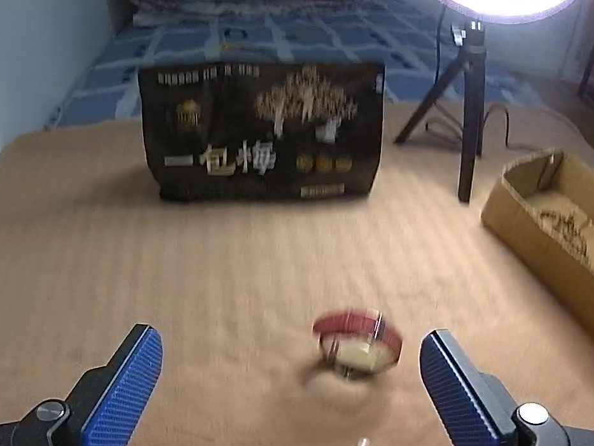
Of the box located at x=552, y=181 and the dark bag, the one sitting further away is the box.
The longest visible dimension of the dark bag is 233mm.
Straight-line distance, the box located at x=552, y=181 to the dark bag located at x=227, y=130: 416mm.
